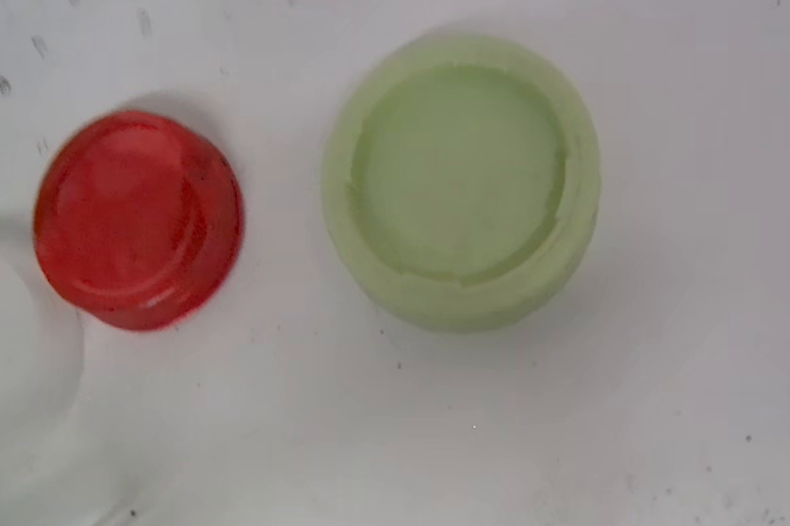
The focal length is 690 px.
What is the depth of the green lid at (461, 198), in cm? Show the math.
Physical size ≈ 8.2 cm
Opposite edges: (461, 36), (461, 330)
Size in pixels = 330 - 36 = 294 px
Distance from the camera = focal length · physical size / size in pixels = 690 · 8.2 / 294 = 19.2 cm
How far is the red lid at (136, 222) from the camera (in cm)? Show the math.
Physical size ≈ 5.9 cm
Opposite edges: (88, 311), (187, 129)
Size in pixels = √((187 - 88)² + (311 - 129)²) = 207 px
Distance from the camera = focal length · physical size / size in pixels = 690 · 5.9 / 207 = 19.7 cm
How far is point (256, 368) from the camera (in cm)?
20.8
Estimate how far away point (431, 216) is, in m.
0.20
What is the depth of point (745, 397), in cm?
18.8
